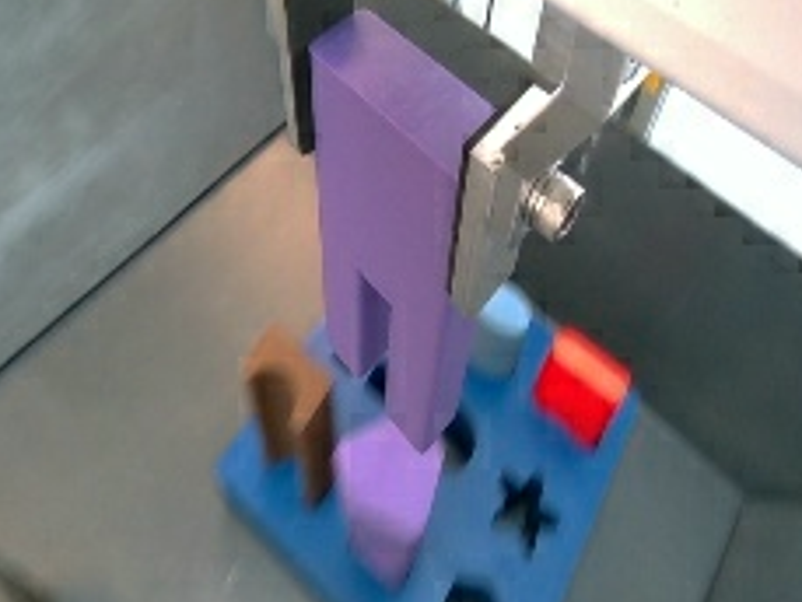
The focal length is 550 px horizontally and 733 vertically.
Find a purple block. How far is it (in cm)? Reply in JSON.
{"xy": [386, 488], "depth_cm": 28.0}
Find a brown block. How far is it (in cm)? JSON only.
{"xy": [288, 393], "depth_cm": 32.9}
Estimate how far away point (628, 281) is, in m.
0.44
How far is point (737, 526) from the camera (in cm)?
42.2
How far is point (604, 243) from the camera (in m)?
0.45
